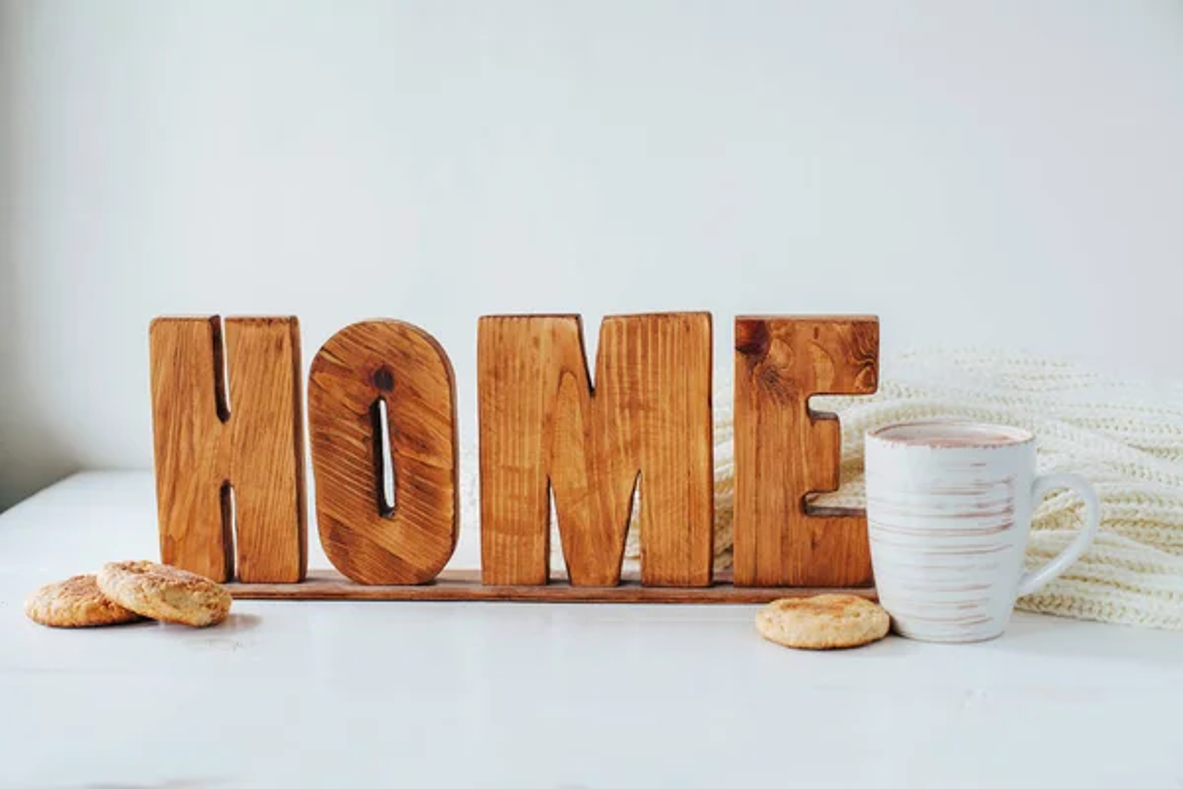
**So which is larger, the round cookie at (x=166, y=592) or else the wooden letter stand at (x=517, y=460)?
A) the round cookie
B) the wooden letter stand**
B

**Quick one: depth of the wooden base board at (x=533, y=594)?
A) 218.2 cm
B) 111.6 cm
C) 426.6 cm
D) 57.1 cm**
B

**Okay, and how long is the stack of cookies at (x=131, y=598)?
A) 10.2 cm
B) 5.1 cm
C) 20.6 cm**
A

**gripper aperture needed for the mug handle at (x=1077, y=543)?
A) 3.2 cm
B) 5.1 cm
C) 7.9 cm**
A

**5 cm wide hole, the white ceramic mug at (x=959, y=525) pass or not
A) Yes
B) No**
B

